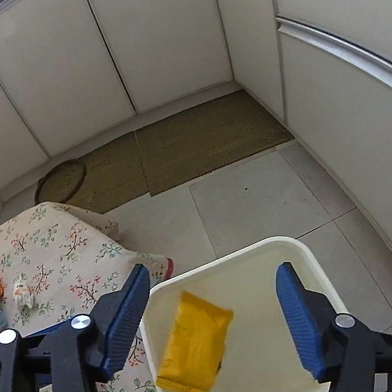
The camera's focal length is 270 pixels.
Of the yellow packet near x=195, y=344 and the woven mat near x=210, y=141, the camera is farther from the woven mat.
Along the camera's viewing axis, the white bin near x=301, y=260 is 30.2 centimetres out.
Along the camera's viewing axis, the surface at x=349, y=194 is 55.5 centimetres out.
The camera is separated from the surface at x=155, y=89 by 93.2 centimetres.
The distance between the lens and the surface at x=28, y=76 is 72.1 centimetres.
From the viewpoint of this photo, the surface at x=130, y=18 is 71.4 centimetres away.
Along the viewing axis, the surface at x=194, y=179 lies beyond the surface at x=178, y=241 by 12.3 centimetres.
The distance from the camera to the surface at x=349, y=189 is 52.4 centimetres.
